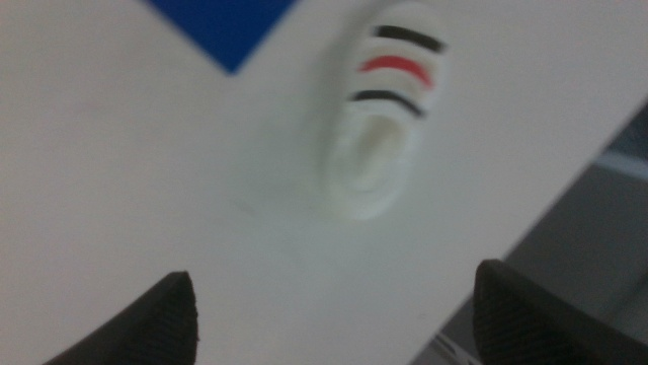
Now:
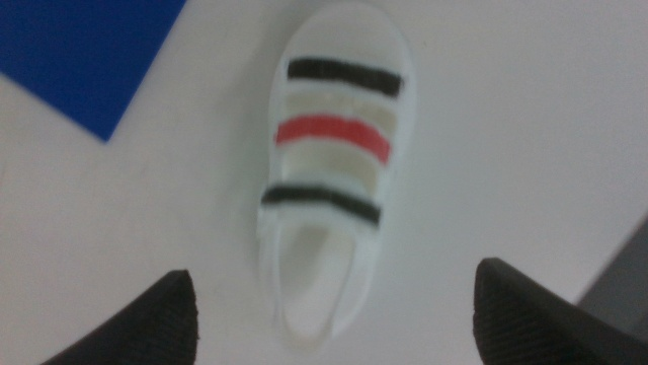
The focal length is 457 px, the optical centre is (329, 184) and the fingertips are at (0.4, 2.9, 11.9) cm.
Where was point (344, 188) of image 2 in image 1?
[404, 95]
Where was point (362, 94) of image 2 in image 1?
[420, 49]
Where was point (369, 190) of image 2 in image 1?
[417, 100]
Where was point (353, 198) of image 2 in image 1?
[409, 101]
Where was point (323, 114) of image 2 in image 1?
[396, 56]
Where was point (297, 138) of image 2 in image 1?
[376, 67]
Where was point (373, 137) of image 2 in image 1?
[423, 72]
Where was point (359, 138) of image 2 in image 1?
[415, 71]
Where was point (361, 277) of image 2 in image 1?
[398, 179]
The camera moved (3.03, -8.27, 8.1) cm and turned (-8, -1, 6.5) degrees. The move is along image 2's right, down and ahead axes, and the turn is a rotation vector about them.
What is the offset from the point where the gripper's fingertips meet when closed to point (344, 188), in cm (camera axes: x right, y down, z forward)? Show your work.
In image 1: (404, 95)
Lens distortion: small
Corrected for the turn = (404, 95) rotated by (8, 1, -6.5) degrees = (401, 17)
Parallax in y = 17 - 188 = -171 px
Pixels from centre = 17 - 184 = -167 px
Depth = (focal length * move down - pixels from centre * move ahead) / parallax = (457 * (-8.27) - (-167) * 8.1) / (-171) = (-3779.39 - (-1352.7)) / (-171) = -2426.69 / (-171) = 14.2 cm
Right of the camera = (x - centre x) * depth / focal length = (344 - 329) * 14.2 / 457 = 0.5 cm
Down from the camera = (y - centre y) * depth / focal length = (188 - 184) * 14.2 / 457 = 0.1 cm
Offset = (right, down, depth) - fingertips = (0.5, 0.1, 14.2) - (0.4, 2.9, 11.9) = (0.1, -2.8, 2.3) cm
Between the fingers? no
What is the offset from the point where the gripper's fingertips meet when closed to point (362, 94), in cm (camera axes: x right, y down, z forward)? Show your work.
In image 1: (420, 49)
Lens distortion: small
Corrected for the turn = (420, 49) rotated by (8, 1, -6.5) degrees = (413, -35)
Parallax in y = -35 - 94 = -129 px
Pixels from centre = -35 - 184 = -219 px
Depth = (focal length * move down - pixels from centre * move ahead) / parallax = (457 * (-8.27) - (-219) * 8.1) / (-129) = (-3779.39 - (-1773.9)) / (-129) = -2005.49 / (-129) = 15.5 cm
Right of the camera = (x - centre x) * depth / focal length = (362 - 329) * 15.5 / 457 = 1.1 cm
Down from the camera = (y - centre y) * depth / focal length = (94 - 184) * 15.5 / 457 = -3.1 cm
Offset = (right, down, depth) - fingertips = (1.1, -3.1, 15.5) - (0.4, 2.9, 11.9) = (0.7, -6.0, 3.6) cm
Between the fingers? no
